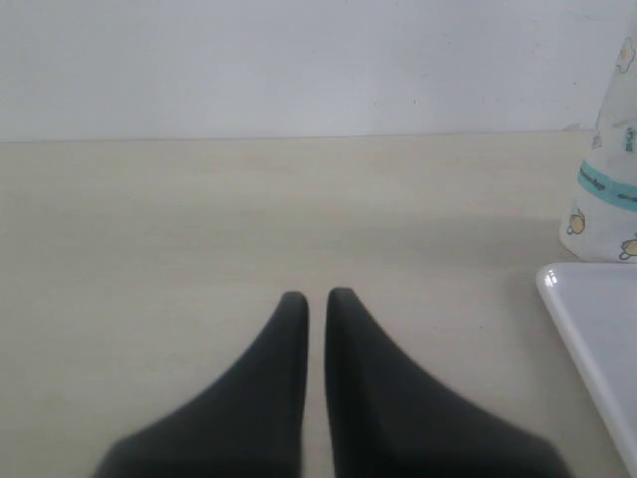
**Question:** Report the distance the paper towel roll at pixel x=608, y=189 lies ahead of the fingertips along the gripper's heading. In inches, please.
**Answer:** The paper towel roll at pixel x=608, y=189 is 11.0 inches ahead.

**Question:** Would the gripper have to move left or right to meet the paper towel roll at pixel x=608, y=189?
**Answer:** Going by the photo, right.

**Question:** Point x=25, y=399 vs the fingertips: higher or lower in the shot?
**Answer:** Point x=25, y=399 is lower in the shot.

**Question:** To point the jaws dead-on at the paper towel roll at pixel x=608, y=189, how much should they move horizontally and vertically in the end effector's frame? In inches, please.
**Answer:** To line the gripper up with the paper towel roll at pixel x=608, y=189 in its own frame, it should move 9.2 inches to the right and 1.9 inches down.

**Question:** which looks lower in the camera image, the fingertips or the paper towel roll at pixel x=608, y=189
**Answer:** The fingertips are lower in the camera image.

